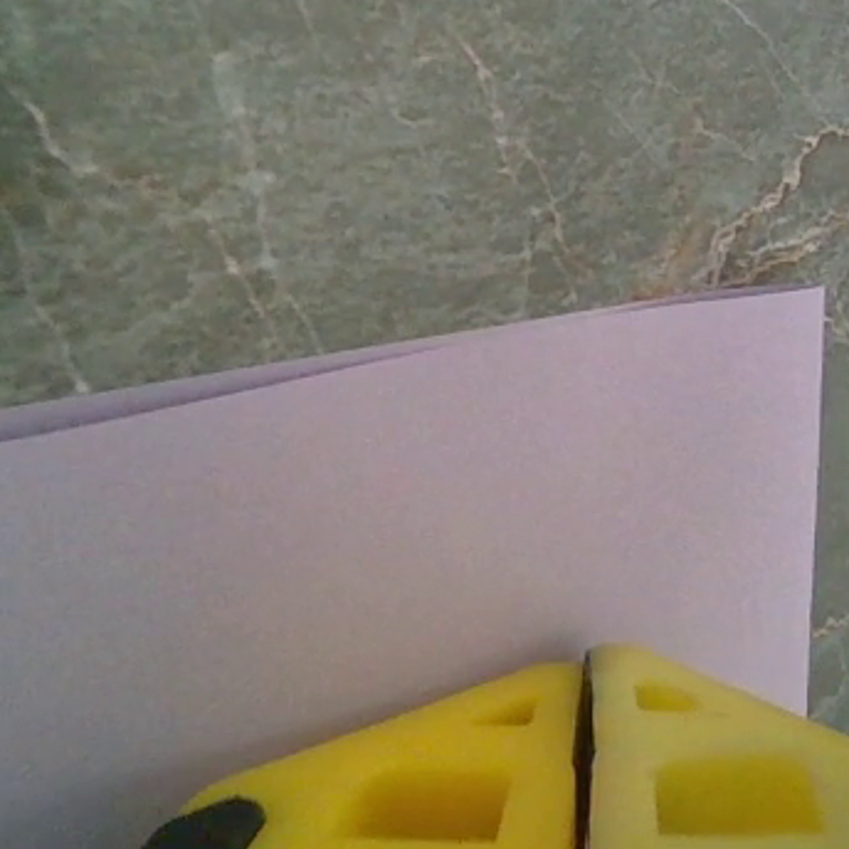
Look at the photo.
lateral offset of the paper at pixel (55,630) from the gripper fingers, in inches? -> Looks like 1.4 inches to the left.
